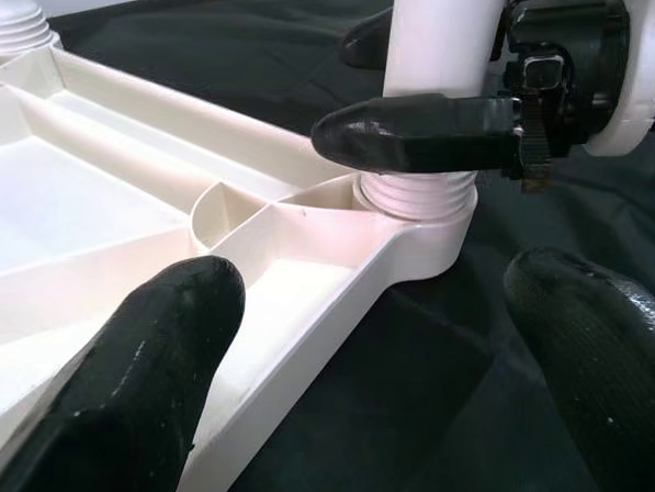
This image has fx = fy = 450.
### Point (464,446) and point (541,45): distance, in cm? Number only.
12.8

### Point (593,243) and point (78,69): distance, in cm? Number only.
32.2

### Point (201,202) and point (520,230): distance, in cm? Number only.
15.3

